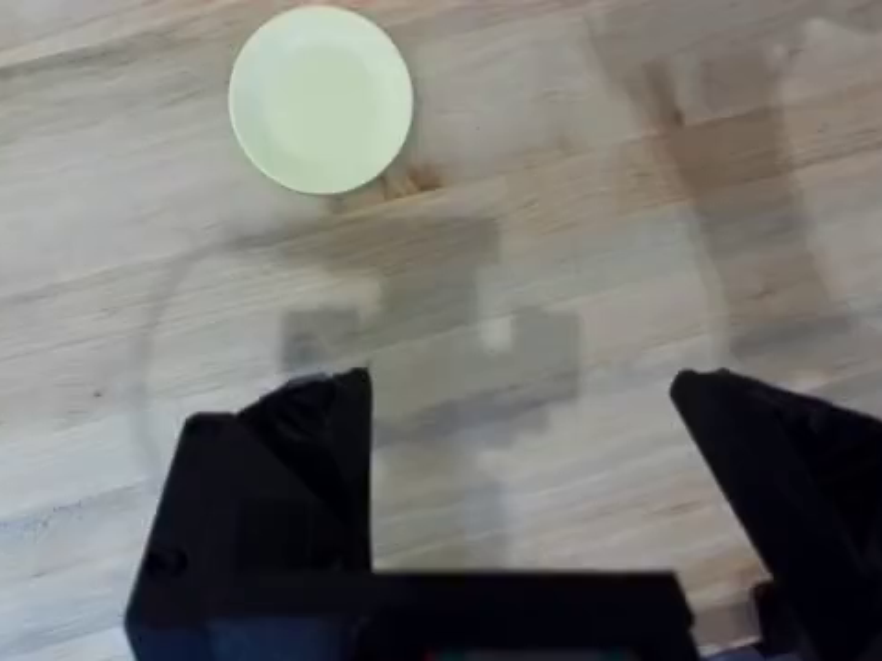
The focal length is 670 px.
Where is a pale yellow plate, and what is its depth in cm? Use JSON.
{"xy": [322, 96], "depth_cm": 42.3}
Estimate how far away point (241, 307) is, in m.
0.435
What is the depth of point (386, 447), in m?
0.447
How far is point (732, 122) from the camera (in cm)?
43.9
